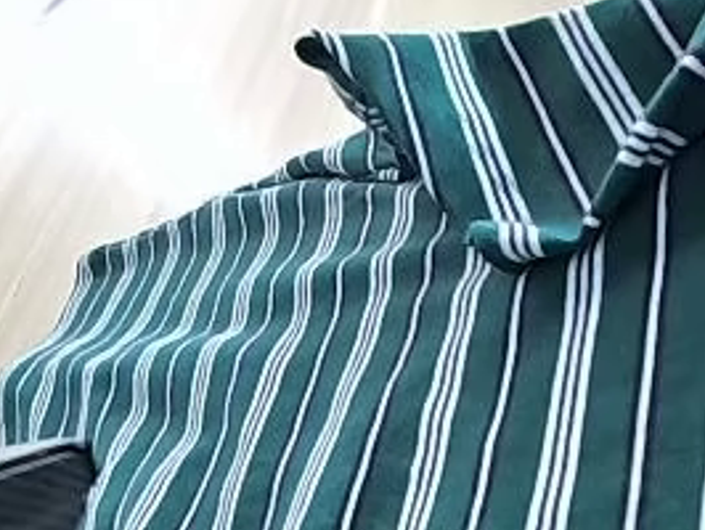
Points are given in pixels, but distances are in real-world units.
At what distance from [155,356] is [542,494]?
18.1 centimetres

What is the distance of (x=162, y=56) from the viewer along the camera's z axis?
54.7 cm

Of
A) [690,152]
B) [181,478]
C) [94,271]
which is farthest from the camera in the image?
[94,271]

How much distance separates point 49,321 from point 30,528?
0.347 meters

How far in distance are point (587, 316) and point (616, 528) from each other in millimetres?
55

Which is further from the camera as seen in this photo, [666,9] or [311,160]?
[311,160]

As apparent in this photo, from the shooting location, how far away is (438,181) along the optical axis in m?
0.238

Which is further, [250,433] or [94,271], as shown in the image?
[94,271]

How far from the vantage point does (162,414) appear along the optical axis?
0.283 meters

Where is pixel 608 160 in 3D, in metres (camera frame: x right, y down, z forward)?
(0.067, -0.027, 0.207)

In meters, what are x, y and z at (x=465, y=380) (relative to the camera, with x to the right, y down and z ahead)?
(0.028, 0.029, 0.199)

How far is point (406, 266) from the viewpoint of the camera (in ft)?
0.787

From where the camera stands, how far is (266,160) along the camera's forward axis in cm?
35.5

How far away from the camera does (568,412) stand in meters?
0.172

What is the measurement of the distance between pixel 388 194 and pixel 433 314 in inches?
2.38

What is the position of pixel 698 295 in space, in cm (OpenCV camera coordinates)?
(7.5, 0.6, 16.7)

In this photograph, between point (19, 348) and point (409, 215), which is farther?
point (19, 348)

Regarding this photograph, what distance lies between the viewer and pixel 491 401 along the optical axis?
18.9 cm

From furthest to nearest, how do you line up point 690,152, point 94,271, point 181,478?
point 94,271
point 181,478
point 690,152

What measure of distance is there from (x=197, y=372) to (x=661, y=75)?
175 millimetres

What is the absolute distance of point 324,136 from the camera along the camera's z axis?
334mm

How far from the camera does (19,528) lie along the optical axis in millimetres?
80

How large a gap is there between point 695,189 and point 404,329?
0.282 feet
